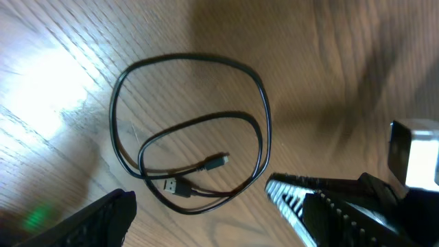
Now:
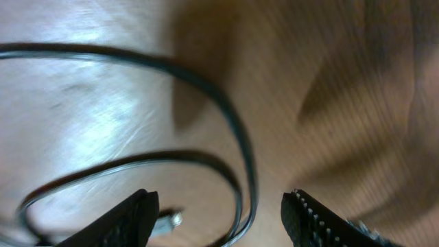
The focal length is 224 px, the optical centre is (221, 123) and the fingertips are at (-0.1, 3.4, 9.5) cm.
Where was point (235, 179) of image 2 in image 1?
[260, 127]
